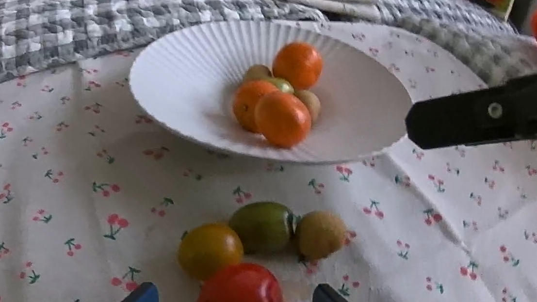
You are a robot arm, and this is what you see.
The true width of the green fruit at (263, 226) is 1.3 in.
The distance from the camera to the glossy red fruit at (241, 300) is 5.2 in.
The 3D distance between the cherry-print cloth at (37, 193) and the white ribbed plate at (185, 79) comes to 5.6 in.
